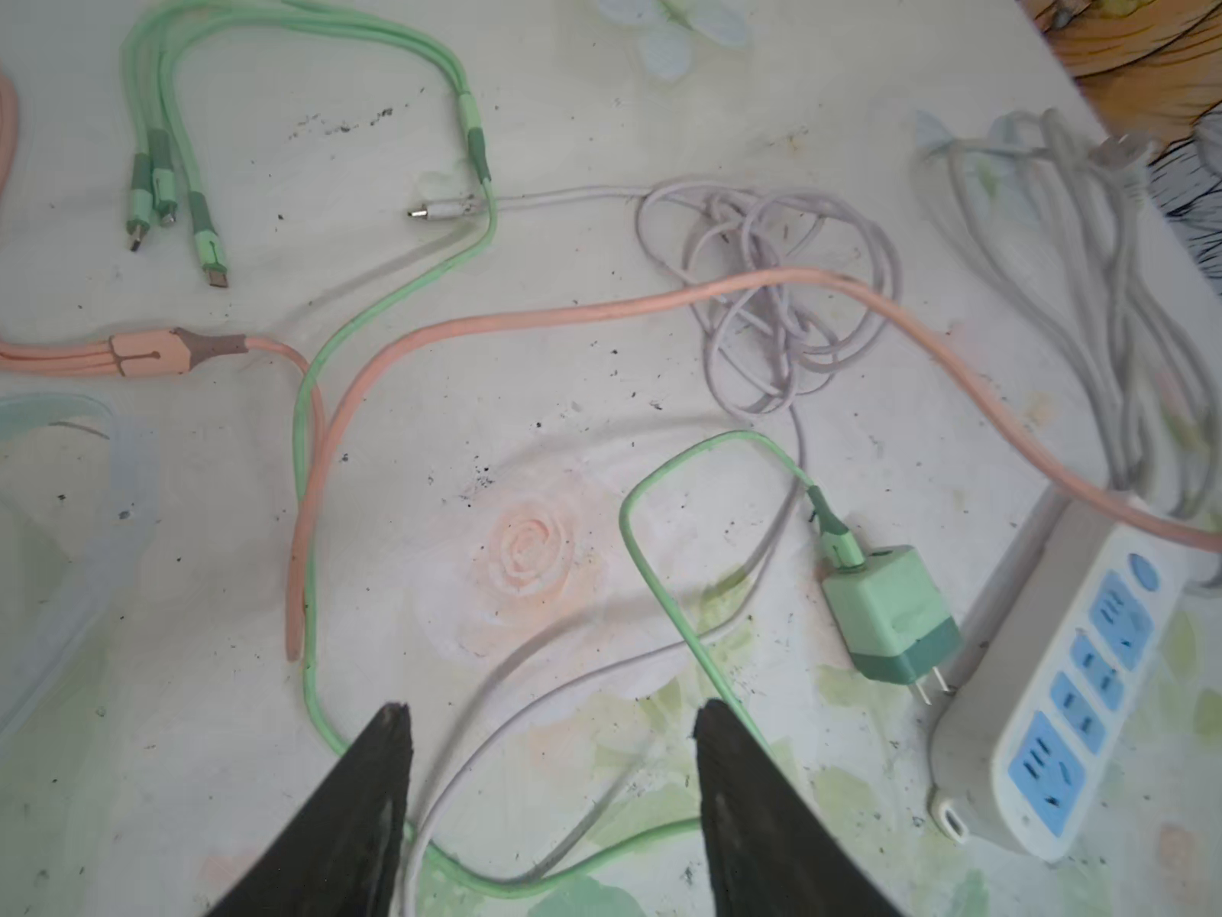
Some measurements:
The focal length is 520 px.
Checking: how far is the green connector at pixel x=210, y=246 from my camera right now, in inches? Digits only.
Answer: 7.8
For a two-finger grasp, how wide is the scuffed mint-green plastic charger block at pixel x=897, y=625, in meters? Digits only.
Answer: 0.045
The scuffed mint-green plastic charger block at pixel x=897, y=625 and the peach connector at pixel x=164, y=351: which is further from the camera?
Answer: scuffed mint-green plastic charger block
